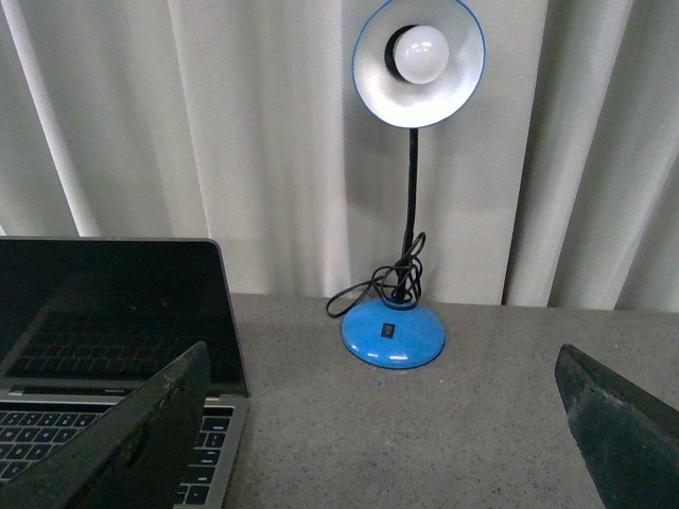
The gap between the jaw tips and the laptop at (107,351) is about 41 cm.
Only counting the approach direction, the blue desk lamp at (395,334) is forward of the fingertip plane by 34 cm.
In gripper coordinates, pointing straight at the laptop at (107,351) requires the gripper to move down.
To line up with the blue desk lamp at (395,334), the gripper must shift right.
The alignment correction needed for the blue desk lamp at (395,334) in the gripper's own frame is 6 cm right and 28 cm down.
